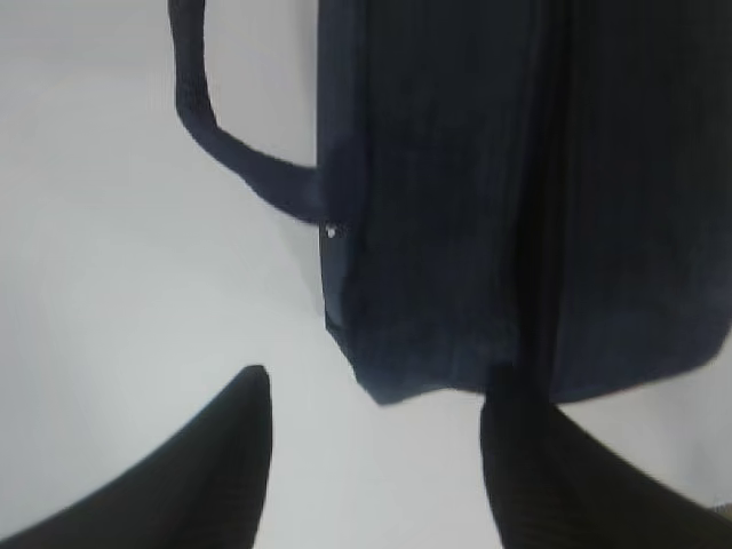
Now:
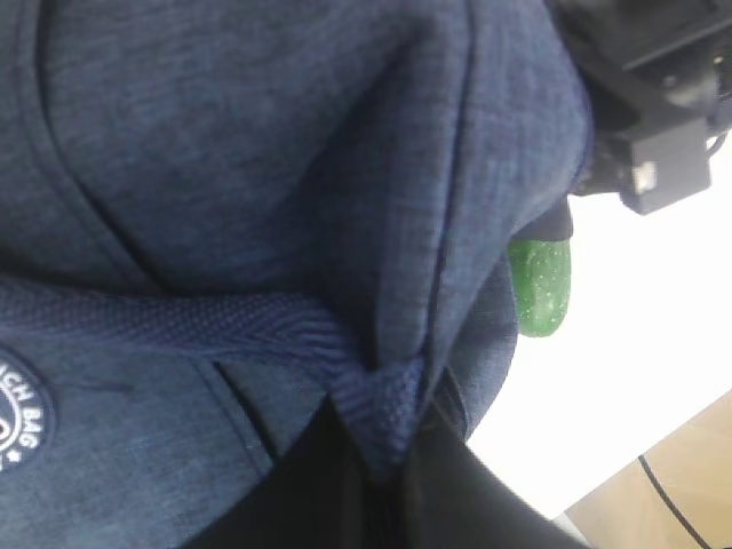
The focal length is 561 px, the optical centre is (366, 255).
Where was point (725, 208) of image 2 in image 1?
out of view
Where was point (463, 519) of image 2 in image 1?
on the gripper
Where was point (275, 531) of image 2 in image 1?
on the gripper
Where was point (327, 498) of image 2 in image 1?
on the gripper
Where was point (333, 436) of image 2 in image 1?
on the gripper
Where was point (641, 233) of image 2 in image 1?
out of view
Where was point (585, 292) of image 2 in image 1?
out of view
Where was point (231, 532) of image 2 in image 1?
on the gripper
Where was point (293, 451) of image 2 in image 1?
on the gripper
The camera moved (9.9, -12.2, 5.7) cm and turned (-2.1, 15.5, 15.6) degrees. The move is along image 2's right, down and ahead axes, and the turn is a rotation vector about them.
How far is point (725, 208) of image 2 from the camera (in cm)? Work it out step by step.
In image 1: out of view, so can't triangulate
Depth ≈ 40.8 cm
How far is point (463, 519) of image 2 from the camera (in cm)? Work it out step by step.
In image 1: it moves with the camera, so can't triangulate
Depth ≈ 6.6 cm
